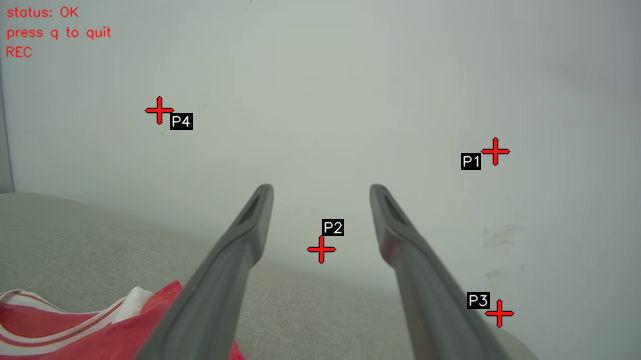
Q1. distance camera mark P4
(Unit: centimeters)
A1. about 61.5 cm

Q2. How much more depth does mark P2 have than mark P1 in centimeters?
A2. about 11.3 cm

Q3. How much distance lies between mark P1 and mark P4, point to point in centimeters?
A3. about 78.9 cm

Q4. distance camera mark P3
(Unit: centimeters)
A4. about 56.3 cm

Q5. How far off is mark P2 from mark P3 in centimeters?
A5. about 45.2 cm

